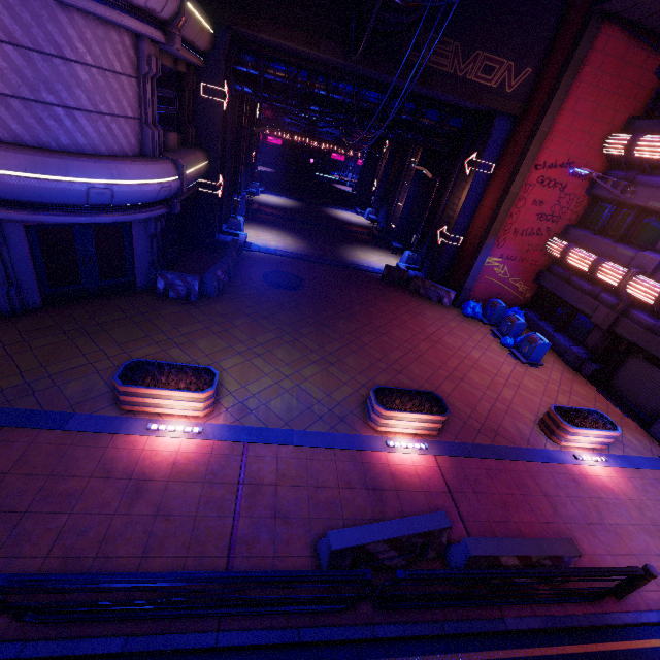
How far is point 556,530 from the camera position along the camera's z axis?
7809 millimetres

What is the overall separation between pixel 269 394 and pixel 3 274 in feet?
26.9

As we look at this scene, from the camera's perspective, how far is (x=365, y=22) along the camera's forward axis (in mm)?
11594

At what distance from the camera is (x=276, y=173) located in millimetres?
46531

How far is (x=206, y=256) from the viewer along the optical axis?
16.7 meters

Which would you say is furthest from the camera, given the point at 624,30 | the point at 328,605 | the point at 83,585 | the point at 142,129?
the point at 624,30

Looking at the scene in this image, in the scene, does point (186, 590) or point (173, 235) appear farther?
point (173, 235)

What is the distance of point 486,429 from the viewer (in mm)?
10305

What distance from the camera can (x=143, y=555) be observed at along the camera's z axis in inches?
219

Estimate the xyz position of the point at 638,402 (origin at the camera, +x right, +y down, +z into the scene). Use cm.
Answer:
(1227, 289, 1311)

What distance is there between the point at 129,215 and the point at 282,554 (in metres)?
9.99

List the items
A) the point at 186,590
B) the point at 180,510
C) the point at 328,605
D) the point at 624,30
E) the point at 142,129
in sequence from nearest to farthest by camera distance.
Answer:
1. the point at 186,590
2. the point at 328,605
3. the point at 180,510
4. the point at 142,129
5. the point at 624,30

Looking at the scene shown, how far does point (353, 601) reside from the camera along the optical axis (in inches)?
213

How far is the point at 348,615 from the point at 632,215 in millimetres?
17819

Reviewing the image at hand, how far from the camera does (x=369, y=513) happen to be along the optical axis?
7.12 metres

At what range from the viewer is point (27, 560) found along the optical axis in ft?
17.0

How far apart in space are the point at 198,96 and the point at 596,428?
19603mm

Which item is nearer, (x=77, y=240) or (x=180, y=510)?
(x=180, y=510)

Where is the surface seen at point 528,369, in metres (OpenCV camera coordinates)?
(8.59, 1.72, 14.28)

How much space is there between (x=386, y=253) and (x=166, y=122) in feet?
52.8

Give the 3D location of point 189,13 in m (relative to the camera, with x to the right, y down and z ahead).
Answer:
(-4.24, -9.51, 9.93)

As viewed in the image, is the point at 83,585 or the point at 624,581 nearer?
the point at 83,585

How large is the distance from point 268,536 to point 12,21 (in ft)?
39.1
